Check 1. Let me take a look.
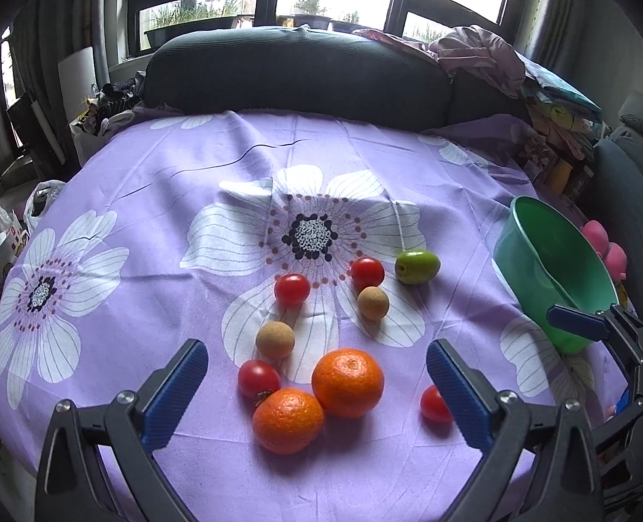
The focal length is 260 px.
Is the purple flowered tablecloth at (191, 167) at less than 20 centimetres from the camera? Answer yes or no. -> no
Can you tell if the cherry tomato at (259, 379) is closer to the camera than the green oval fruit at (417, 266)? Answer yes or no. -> yes
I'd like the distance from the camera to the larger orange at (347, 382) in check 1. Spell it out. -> fourteen centimetres
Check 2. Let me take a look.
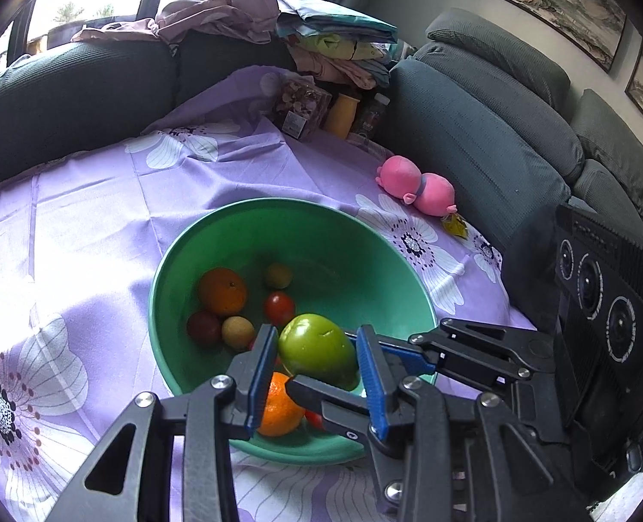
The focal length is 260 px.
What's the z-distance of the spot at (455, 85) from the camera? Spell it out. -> fifty-nine centimetres
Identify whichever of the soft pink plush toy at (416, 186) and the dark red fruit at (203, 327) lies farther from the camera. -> the soft pink plush toy
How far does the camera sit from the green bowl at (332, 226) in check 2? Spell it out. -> twenty-four centimetres
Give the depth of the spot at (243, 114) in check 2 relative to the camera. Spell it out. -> forty-seven centimetres
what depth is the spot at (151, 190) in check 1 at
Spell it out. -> twenty-seven centimetres
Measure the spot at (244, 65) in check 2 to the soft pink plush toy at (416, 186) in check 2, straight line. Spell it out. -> forty-three centimetres
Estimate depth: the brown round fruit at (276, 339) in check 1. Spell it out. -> seventeen centimetres
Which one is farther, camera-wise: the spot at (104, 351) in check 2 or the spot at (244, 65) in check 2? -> the spot at (244, 65) in check 2
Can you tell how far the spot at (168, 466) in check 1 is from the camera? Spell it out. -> ten centimetres
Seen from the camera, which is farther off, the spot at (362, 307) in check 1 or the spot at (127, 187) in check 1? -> the spot at (127, 187) in check 1
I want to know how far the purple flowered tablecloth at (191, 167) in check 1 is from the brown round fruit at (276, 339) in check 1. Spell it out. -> twenty-seven centimetres
